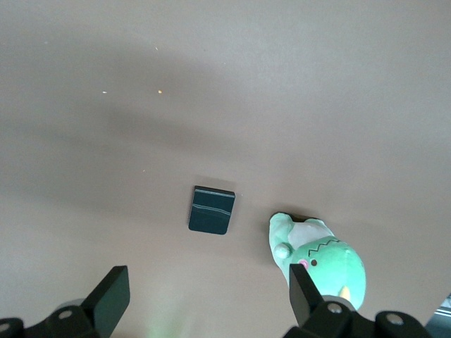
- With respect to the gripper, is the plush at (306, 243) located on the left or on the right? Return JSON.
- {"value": "right"}
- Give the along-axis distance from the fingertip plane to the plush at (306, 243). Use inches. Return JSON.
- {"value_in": 9.1}
